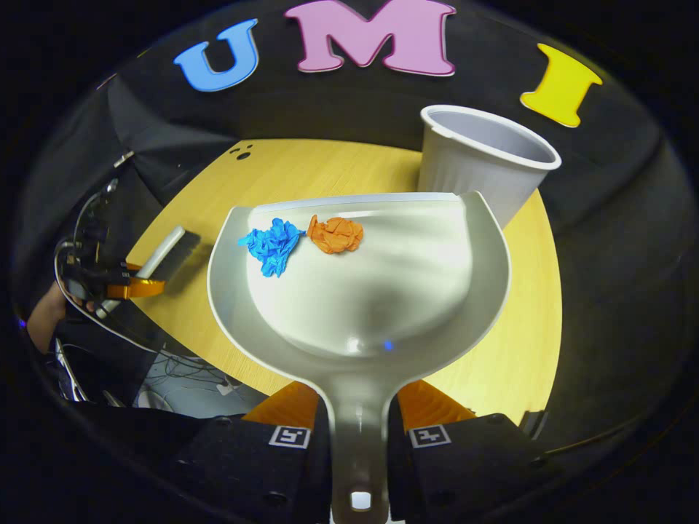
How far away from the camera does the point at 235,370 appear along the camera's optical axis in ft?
0.94

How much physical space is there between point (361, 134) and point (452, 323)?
23.50 inches

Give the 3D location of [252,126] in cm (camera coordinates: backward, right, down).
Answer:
(-57.6, -31.2, -49.1)

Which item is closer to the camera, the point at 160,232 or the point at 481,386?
the point at 481,386

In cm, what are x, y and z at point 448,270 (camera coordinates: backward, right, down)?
(-15.3, 6.9, 0.6)

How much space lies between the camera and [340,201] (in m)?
0.18

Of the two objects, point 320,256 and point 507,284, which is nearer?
point 507,284

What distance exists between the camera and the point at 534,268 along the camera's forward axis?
330 millimetres

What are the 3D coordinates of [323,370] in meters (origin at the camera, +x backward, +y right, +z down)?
(-0.118, -0.015, 0.070)

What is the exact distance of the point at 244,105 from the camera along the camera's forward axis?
488 mm

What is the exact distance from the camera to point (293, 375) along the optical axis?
0.10m

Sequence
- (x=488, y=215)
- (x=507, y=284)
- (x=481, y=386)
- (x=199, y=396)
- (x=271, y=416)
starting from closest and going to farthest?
(x=271, y=416), (x=507, y=284), (x=488, y=215), (x=481, y=386), (x=199, y=396)

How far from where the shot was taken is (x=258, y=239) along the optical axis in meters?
0.18

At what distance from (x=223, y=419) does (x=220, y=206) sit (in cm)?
53.3

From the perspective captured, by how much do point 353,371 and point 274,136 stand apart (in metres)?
0.75

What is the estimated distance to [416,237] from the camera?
166 millimetres

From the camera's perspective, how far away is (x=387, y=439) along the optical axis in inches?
2.53

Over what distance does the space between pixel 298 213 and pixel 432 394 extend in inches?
6.87

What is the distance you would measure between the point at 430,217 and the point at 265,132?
0.69 m

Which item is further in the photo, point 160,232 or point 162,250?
point 160,232

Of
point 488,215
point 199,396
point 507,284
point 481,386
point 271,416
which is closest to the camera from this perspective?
point 271,416

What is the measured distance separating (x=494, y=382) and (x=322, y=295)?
286mm

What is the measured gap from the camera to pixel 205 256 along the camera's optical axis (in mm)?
401
